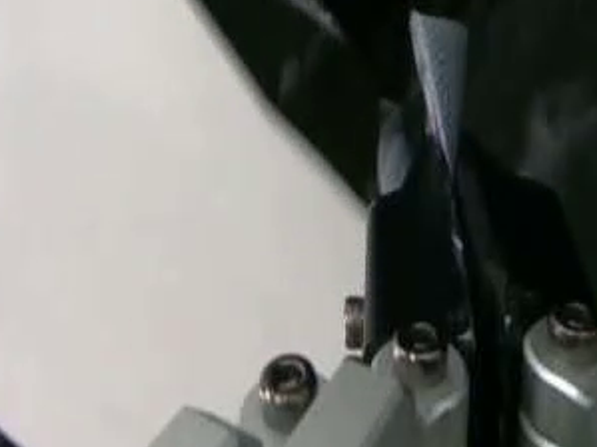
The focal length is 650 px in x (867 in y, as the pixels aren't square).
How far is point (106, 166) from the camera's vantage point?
1.727 feet

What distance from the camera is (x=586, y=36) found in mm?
261

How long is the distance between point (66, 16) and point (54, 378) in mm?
346

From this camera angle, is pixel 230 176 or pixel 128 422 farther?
pixel 128 422

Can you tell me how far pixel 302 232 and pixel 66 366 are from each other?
334 mm

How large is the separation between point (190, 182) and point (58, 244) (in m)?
0.169

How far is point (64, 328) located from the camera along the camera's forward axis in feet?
2.171

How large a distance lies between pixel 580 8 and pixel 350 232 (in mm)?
227

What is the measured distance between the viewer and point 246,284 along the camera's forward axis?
0.526m

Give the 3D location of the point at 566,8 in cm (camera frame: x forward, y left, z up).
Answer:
(25.7, -11.3, 6.8)

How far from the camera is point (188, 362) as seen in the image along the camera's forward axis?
0.608m

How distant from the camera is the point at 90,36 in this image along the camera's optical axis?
1.537 ft

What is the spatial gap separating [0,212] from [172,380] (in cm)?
18.8

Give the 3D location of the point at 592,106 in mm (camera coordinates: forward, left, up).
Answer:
(268, -128, 38)

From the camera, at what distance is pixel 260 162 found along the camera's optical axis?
18.12 inches

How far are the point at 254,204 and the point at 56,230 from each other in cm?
20.7

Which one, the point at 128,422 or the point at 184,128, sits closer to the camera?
the point at 184,128

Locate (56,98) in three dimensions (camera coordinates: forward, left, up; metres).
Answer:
(0.513, 0.180, 0.072)

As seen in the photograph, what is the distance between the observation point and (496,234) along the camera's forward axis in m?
0.106

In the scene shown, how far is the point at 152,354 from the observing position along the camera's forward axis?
62.4 cm
